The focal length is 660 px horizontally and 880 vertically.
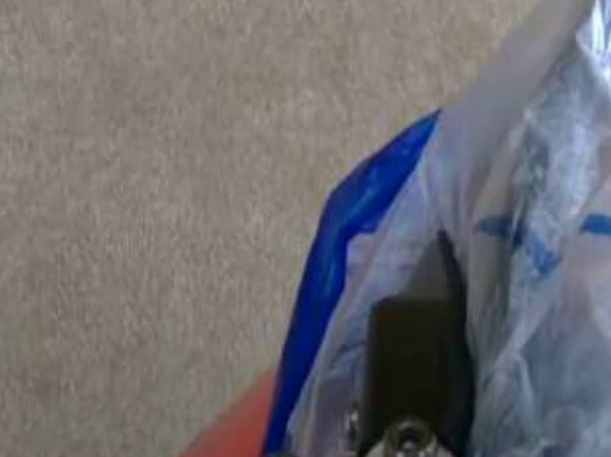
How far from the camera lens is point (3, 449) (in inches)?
15.81

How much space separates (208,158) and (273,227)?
5.9 centimetres

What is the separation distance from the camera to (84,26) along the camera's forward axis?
1.579ft

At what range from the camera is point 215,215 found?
1.599 ft

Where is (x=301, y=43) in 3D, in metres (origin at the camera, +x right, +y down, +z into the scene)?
(0.000, -0.112, 0.553)

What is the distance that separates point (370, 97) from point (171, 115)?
0.559 feet

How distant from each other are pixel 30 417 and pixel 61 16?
0.20 m

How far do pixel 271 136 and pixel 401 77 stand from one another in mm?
140

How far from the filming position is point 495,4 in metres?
0.67

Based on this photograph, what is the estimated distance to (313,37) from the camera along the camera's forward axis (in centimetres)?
56.1

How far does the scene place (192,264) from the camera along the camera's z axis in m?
0.47

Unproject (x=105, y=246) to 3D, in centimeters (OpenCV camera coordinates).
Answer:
(-12.6, 0.9, 45.2)

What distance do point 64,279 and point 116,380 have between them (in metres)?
0.06

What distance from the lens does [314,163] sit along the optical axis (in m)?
0.53

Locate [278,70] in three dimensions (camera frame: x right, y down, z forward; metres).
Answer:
(-0.018, -0.093, 0.539)

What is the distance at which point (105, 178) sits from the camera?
46.3 centimetres

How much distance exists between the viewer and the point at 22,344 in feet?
1.37
